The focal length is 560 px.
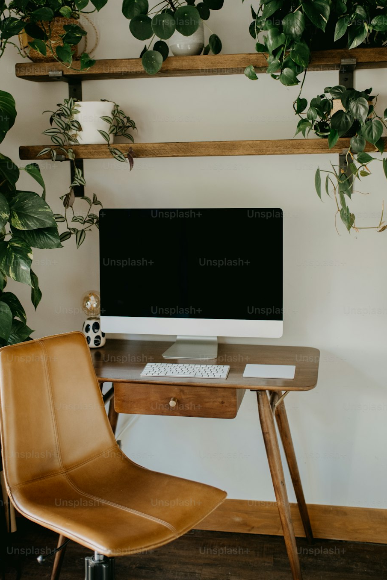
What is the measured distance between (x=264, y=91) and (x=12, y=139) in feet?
3.62

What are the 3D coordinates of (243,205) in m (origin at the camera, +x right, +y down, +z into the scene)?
(0.20, -0.35, 2.30)

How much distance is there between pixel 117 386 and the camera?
1.95m

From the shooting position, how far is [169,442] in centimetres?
249

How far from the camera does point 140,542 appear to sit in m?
1.43

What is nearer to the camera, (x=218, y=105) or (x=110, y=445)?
(x=110, y=445)

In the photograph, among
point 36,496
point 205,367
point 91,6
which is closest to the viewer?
point 36,496

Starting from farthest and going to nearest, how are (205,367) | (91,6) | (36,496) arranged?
(91,6) > (205,367) > (36,496)

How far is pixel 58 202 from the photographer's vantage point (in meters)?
2.44

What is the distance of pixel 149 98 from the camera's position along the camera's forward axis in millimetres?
2308

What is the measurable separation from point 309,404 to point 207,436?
46 cm

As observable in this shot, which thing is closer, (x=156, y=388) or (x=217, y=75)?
(x=156, y=388)

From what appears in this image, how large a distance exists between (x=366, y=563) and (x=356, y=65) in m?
1.90

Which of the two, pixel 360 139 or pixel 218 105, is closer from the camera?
pixel 360 139

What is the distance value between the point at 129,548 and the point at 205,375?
2.02 ft

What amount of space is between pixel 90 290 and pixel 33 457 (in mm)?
893

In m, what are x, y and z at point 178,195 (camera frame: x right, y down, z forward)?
(-0.06, -0.40, 2.34)

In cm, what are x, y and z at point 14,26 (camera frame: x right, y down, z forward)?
(-64, -94, 200)

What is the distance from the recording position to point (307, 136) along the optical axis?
2.16m

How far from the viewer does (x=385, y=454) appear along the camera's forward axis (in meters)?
2.31

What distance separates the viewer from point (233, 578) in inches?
82.9

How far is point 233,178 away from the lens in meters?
2.29

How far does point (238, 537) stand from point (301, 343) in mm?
857
